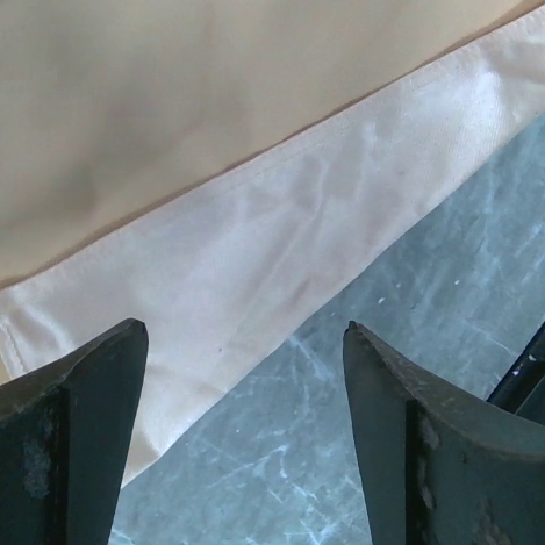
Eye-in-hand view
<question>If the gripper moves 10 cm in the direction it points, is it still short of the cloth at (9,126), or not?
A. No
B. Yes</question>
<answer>A.</answer>
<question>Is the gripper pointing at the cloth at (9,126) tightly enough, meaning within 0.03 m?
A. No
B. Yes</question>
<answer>A.</answer>
